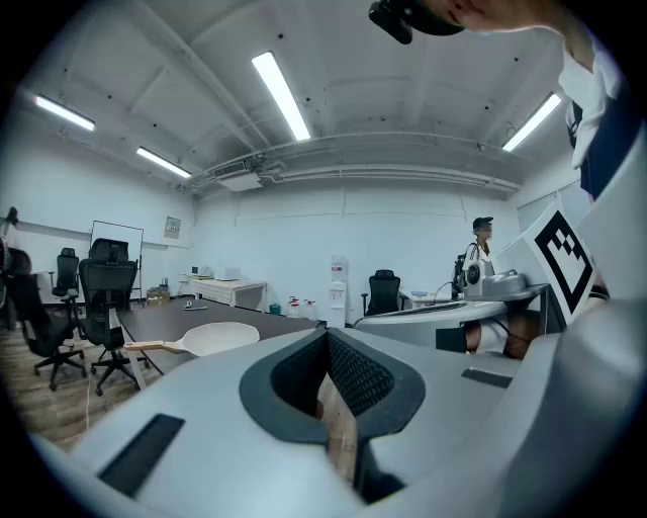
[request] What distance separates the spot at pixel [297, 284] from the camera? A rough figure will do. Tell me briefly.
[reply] The distance from the camera to the spot at pixel [297, 284] is 312 cm.
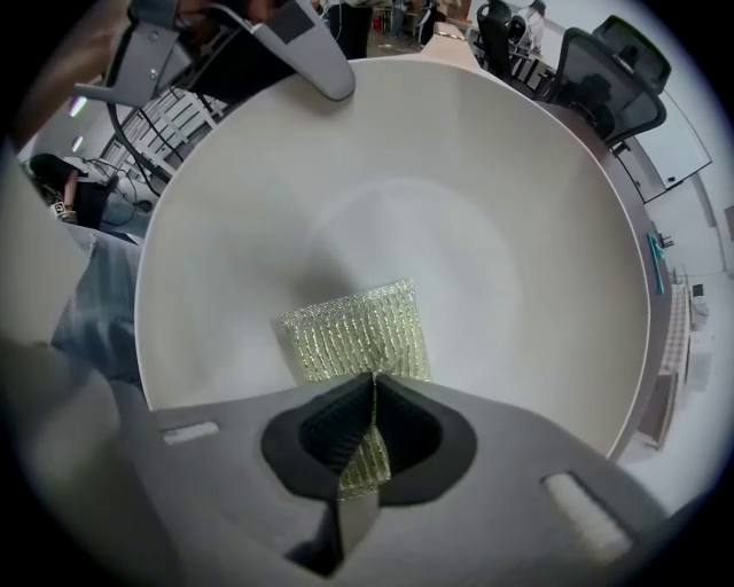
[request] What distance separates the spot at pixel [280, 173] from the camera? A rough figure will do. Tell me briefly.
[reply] The distance from the camera to the spot at pixel [280, 173] is 11 cm.
